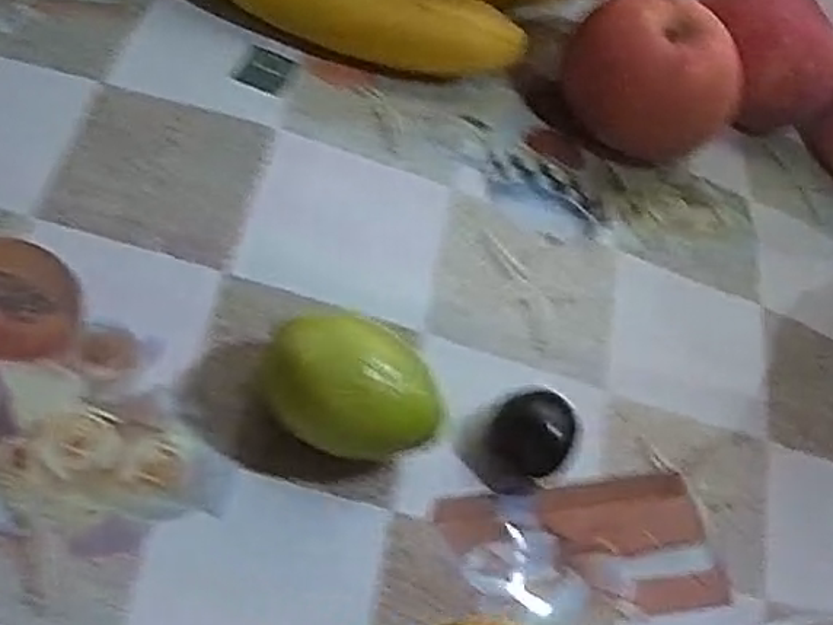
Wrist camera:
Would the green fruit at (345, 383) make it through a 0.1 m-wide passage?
yes
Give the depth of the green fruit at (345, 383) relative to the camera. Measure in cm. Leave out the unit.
24.0
